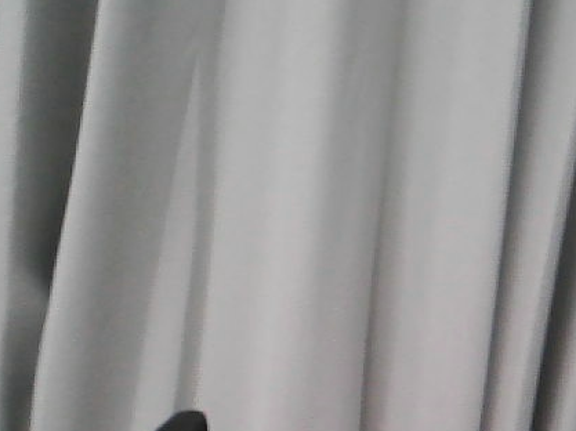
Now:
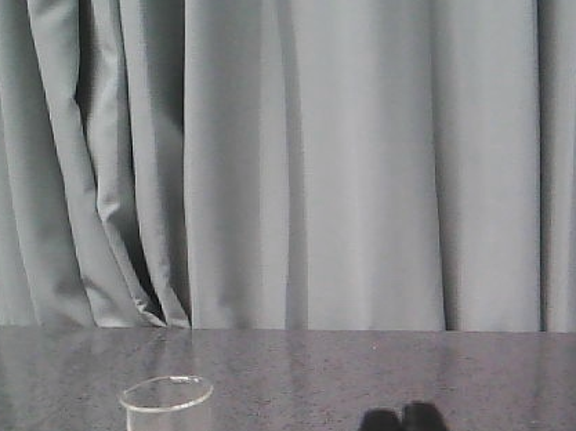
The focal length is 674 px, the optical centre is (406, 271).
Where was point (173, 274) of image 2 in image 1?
out of view
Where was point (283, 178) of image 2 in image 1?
[173, 361]
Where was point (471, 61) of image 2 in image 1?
[421, 252]
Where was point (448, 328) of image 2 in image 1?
out of view
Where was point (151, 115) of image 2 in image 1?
[4, 278]
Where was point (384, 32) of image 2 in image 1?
[325, 212]
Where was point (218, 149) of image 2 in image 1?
[92, 325]
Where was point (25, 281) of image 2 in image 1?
out of view
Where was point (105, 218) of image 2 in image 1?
out of view
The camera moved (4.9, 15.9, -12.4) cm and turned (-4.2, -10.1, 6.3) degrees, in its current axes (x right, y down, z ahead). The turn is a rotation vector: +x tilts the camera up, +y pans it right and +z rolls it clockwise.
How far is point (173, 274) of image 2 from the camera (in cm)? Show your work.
Same point in image 1: out of view, so can't triangulate
Depth ≈ 77.1 cm
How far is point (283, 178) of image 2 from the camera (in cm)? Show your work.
Same point in image 1: (173, 361)
Lens distortion: small
Corrected for the turn = (173, 361) rotated by (4.2, 10.1, -6.3) degrees = (309, 326)
Disparity in y = 326 - 178 = 148 px
Pixels from centre = 326 - 271 = 55 px
Depth = (focal length × move down - pixels from centre × move ahead) / disparity = (674 × 15.9 - 55 × (-12.4)) / 148 = (10716.6 - (-682)) / 148 = 11398.6 / 148 = 77.0 cm
